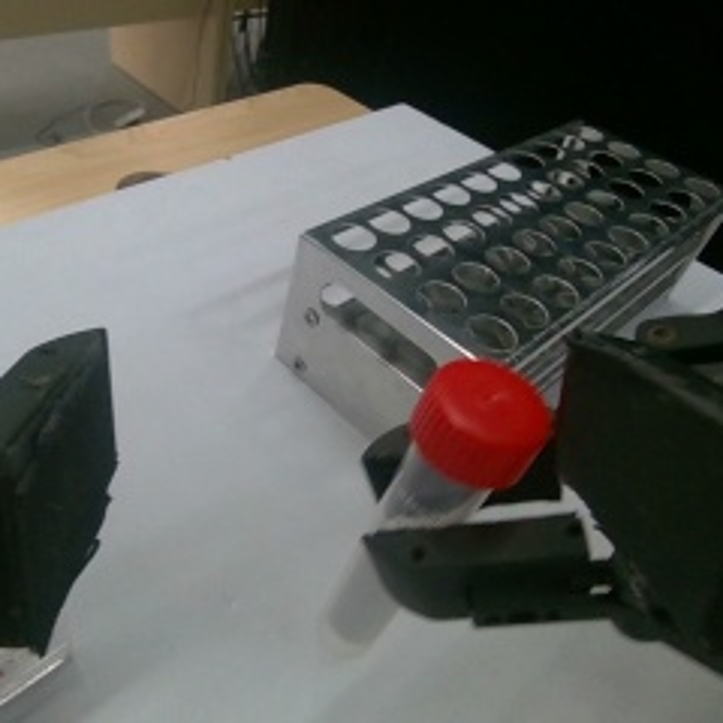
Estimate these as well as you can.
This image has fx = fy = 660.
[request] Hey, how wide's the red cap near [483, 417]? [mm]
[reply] 20mm
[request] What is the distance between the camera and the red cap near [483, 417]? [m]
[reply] 0.105m
